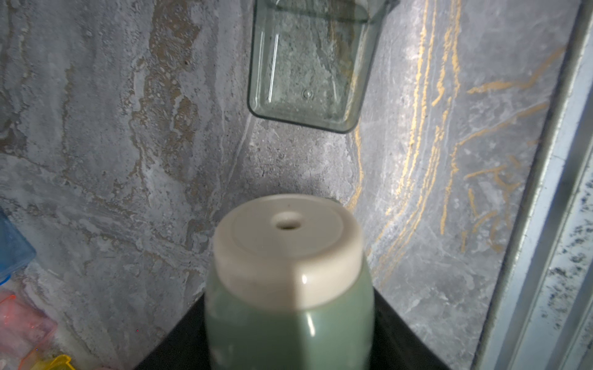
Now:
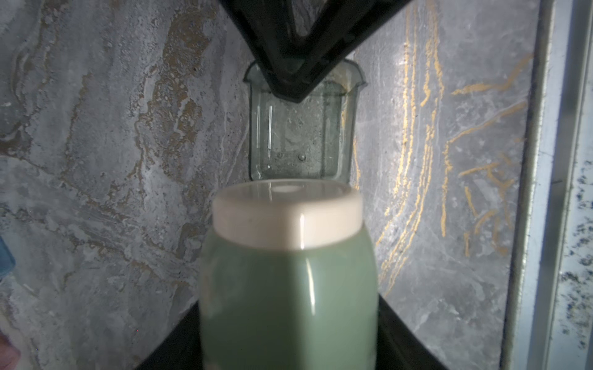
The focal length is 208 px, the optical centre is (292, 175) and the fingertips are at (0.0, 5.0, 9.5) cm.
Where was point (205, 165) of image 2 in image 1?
[206, 165]
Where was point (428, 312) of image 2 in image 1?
[420, 297]
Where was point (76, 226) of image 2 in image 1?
[86, 221]
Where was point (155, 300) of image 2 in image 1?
[169, 284]
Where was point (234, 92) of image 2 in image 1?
[231, 89]
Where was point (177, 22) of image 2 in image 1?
[161, 5]
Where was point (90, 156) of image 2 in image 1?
[89, 155]
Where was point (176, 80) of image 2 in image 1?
[167, 75]
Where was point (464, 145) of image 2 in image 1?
[473, 147]
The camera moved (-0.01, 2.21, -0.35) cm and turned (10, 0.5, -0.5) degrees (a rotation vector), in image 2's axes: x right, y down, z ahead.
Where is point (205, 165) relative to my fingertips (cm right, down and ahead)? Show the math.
Same point in image 1: (206, 165)
Lens distortion: small
Corrected for the turn = (206, 165) rotated by (-10, -0.5, 0.5) degrees = (203, 201)
Shift in y = 201 - 165 = 36 px
Pixels from centre = 201 - 175 = 26 px
Depth = (focal length * move down - pixels from centre * move ahead) / shift = (208 * 2.21 - 26 * (-0.35)) / 36 = (459.68 - (-9.1)) / 36 = 468.78 / 36 = 13.0 cm
Right of the camera = (x - centre x) * depth / focal length = (205 - 292) * 13.0 / 208 = -5.4 cm
Down from the camera = (y - centre y) * depth / focal length = (165 - 175) * 13.0 / 208 = -0.6 cm
From the fingertips = (right, down, depth) - fingertips = (-5.4, -0.6, 13.0) - (0.0, 5.0, 9.5) = (-5.4, -5.6, 3.5) cm
Would closing now pinch that exact spot? no
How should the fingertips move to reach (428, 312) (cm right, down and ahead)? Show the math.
Same point in image 1: (420, 297)
Lens distortion: small
Corrected for the turn = (420, 297) rotated by (-10, -0.5, 0.5) degrees = (433, 352)
Shift in y = 352 - 312 = 40 px
Pixels from centre = 352 - 175 = 177 px
Depth = (focal length * move down - pixels from centre * move ahead) / shift = (208 * 2.21 - 177 * (-0.35)) / 40 = (459.68 - (-61.95)) / 40 = 521.63 / 40 = 13.0 cm
Right of the camera ~ 8.5 cm
Down from the camera ~ 8.1 cm
From the fingertips = (right, down, depth) - fingertips = (8.5, 8.1, 13.0) - (0.0, 5.0, 9.5) = (8.5, 3.1, 3.5) cm
Would closing now pinch that exact spot? no
